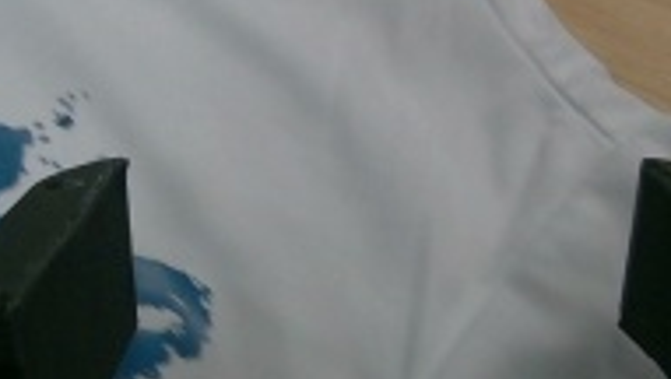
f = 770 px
What's the distance to point [296, 268] from the camera position in mm? Roughly is fine.
97 millimeters.
For this image, determine the depth of point [265, 278]. (in mm) Roughly is fine.
97 millimeters.
Guess how far point [198, 363] is from the lens. (in mm) Roughly is fine.
94 millimeters.
What distance separates point [549, 289] from the camera in mm? Roughly is fine.
95 millimeters.
